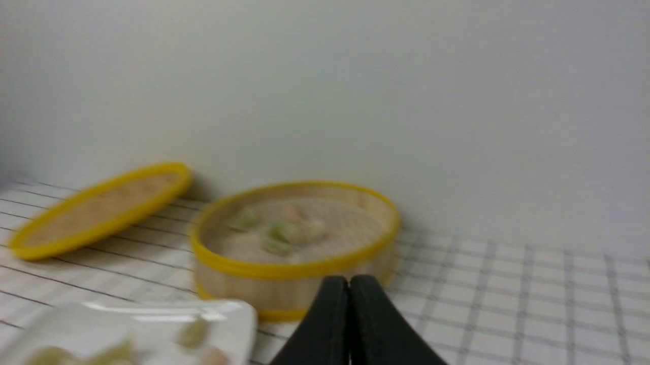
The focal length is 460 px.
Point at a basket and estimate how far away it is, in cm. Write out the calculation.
Pixel: (274, 284)
Edges: (196, 261), (394, 240)
Span in pixels = sqrt((394 - 196)**2 + (261 - 240)**2) = 199 px
Actual span ~ 21.8 cm
Distance = focal length * actual span / span in pixels = 460 * 21.8 / 199 = 50.4 cm
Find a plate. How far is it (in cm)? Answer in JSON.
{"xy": [152, 321], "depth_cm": 47.9}
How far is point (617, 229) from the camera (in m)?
0.559
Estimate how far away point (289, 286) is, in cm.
46.1
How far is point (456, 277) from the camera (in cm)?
55.5
